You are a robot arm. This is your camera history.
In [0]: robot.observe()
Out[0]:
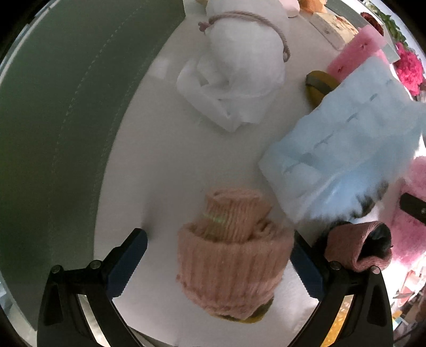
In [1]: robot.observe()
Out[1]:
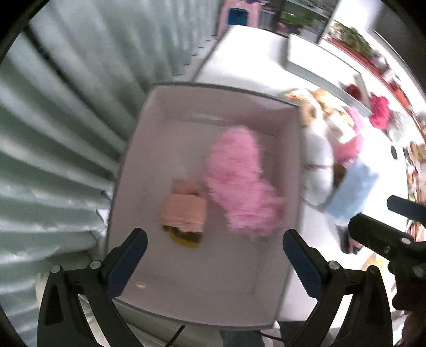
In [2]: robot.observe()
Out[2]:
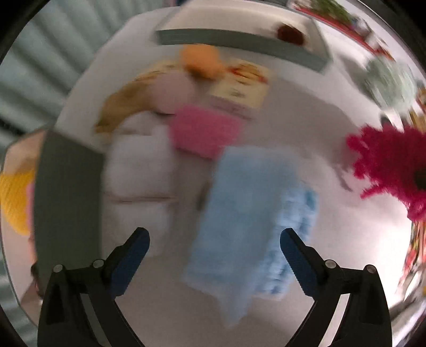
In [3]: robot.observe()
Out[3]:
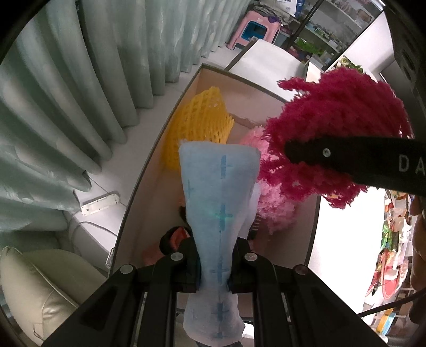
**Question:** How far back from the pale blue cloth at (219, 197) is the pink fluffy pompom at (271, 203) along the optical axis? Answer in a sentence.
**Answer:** My estimate is 11.5 cm.

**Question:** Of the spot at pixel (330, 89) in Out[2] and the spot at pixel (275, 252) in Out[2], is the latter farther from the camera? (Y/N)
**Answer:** N

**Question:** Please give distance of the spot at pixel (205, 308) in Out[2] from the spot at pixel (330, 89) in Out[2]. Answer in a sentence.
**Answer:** That's roughly 33.3 cm.

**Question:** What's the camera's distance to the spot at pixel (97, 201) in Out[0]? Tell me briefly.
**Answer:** Somewhere near 11.9 cm.

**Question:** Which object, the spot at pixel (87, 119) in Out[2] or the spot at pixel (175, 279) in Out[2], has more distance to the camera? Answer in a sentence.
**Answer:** That would be the spot at pixel (87, 119) in Out[2].

